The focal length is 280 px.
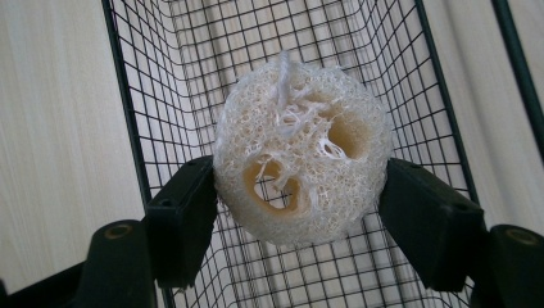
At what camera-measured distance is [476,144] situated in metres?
0.194

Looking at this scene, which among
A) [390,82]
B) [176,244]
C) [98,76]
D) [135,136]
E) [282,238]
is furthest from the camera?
[98,76]

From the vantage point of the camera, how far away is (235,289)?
20.6 centimetres

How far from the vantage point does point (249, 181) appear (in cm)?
8.9

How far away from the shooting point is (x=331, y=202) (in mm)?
85

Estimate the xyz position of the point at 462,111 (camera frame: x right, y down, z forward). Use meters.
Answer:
(0.136, -0.031, 0.196)

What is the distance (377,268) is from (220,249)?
0.116 meters

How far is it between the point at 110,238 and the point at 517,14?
0.273m

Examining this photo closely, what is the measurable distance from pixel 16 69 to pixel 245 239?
0.236m

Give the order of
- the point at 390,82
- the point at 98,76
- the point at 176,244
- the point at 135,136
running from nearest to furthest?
the point at 176,244 < the point at 135,136 < the point at 390,82 < the point at 98,76

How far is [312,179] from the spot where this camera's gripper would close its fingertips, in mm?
27

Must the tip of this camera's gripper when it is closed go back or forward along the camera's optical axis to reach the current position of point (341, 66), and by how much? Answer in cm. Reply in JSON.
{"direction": "forward", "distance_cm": 9.3}

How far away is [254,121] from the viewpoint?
0.277 feet

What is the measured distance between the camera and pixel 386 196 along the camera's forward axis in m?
0.094

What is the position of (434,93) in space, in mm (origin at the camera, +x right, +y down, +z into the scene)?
(117, -44, 198)

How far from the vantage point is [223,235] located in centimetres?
20.8

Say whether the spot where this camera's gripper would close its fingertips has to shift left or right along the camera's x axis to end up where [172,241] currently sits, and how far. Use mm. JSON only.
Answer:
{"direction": "left", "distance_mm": 34}

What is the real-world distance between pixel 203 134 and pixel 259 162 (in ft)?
0.447

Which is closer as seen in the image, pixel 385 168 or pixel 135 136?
pixel 385 168

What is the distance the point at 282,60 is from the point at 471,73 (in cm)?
18.0

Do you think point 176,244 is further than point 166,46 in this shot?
No

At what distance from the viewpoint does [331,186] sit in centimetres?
8.5

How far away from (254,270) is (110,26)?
0.581 ft

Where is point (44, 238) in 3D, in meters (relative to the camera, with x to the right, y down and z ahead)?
(-0.182, 0.067, 0.222)

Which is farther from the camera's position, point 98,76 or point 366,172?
point 98,76

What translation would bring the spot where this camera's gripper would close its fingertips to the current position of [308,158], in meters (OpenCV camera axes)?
(0.002, -0.007, -0.027)

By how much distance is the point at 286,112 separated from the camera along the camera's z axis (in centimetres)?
8.5
